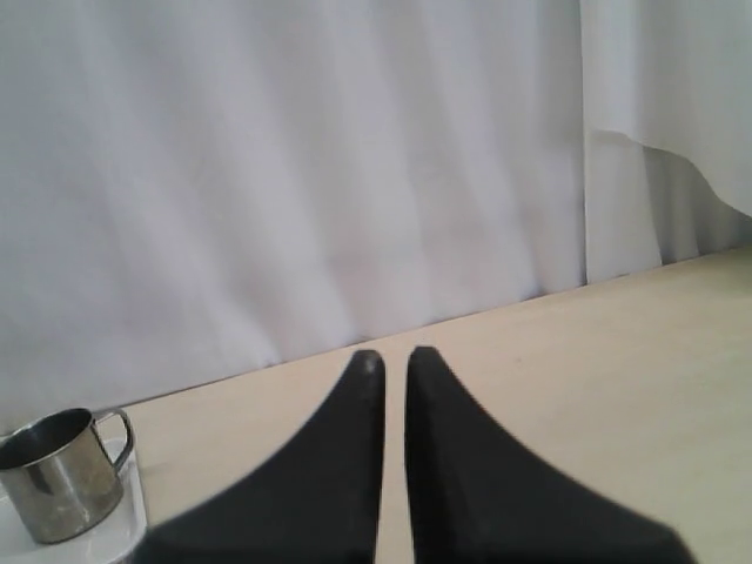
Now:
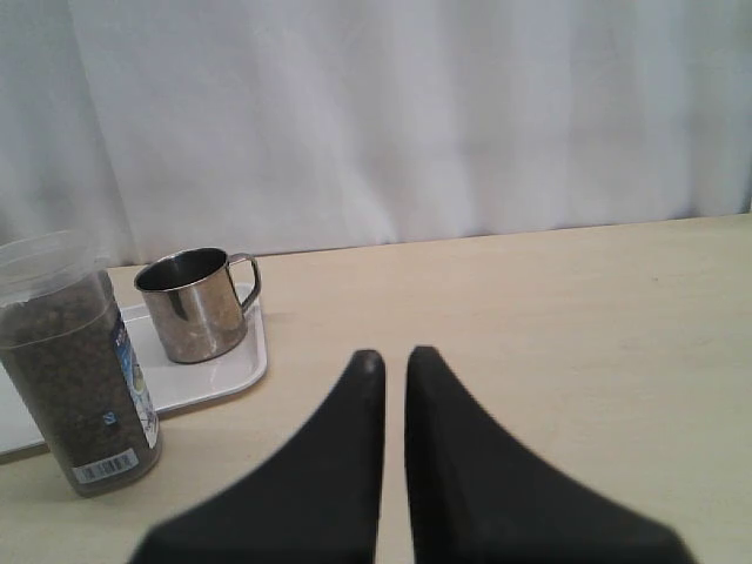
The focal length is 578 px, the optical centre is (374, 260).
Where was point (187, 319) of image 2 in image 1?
[51, 492]
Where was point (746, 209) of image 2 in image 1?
[584, 282]
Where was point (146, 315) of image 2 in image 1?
[3, 497]
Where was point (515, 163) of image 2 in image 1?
[378, 271]
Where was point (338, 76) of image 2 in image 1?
[196, 213]
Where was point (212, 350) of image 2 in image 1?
[84, 522]
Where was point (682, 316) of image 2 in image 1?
[545, 390]
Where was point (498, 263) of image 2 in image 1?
hidden
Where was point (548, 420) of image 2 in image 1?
hidden
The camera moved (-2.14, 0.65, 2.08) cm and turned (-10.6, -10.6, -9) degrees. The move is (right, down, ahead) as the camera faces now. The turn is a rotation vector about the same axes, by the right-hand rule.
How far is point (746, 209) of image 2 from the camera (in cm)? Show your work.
Match in image 1: (584, 282)
Lens distortion: small
Without the rotation = (584, 282) rotated by (10.6, 10.6, 9) degrees = (719, 217)
Shift in x = 719 − 746 = -27 px
Pixels from centre = 719 − 374 = 345 px
Depth = (focal length × move right − pixels from centre × move ahead) / shift = (578 × (-2.14) − 345 × 2.08) / (-27) = (-1236.92 − 717.6) / (-27) = -1954.52 / (-27) = 72.4 cm
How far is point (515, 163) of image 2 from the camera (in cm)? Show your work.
Match in image 1: (378, 271)
Lens distortion: small
Without the rotation = (378, 271) rotated by (10.6, 10.6, 9) degrees = (494, 172)
Shift in x = 494 − 515 = -21 px
Pixels from centre = 494 − 374 = 120 px
Depth = (focal length × move right − pixels from centre × move ahead) / shift = (578 × (-2.14) − 120 × 2.08) / (-21) = (-1236.92 − 249.6) / (-21) = -1486.52 / (-21) = 70.8 cm
